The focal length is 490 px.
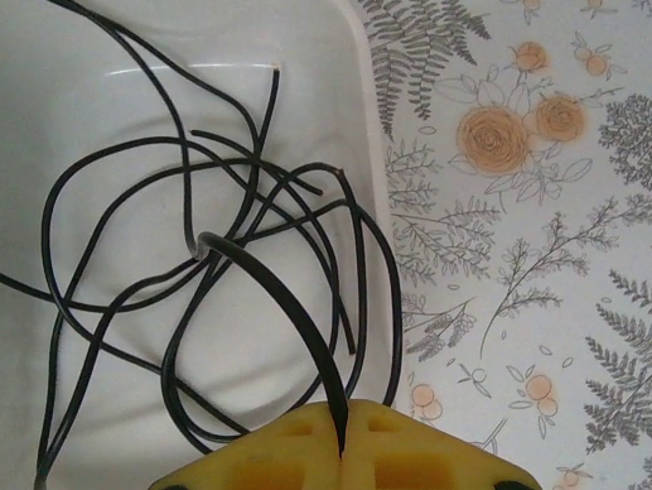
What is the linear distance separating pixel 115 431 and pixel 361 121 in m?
0.173

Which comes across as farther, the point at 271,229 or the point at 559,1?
the point at 559,1

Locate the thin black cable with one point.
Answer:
(242,179)

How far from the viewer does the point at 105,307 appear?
0.227m

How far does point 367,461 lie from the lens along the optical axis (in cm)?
7.0

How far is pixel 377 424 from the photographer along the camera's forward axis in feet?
0.266

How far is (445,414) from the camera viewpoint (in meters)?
0.230

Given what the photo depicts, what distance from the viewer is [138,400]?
0.223 meters

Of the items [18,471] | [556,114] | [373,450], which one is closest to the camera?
[373,450]

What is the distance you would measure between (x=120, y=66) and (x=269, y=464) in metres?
0.233

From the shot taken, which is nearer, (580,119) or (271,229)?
(271,229)

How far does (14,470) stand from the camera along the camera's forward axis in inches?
8.34

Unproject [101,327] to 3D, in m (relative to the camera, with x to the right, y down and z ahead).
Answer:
(-0.098, 0.036, 0.216)

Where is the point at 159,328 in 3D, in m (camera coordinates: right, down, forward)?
(-0.077, 0.039, 0.230)

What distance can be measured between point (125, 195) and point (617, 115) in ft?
0.868

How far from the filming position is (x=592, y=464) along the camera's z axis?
229 millimetres

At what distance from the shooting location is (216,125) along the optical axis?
25.0 cm

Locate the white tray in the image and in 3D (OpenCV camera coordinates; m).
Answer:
(204, 15), at (-0.057, -0.108, 0.231)

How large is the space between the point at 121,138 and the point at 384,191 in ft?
0.468
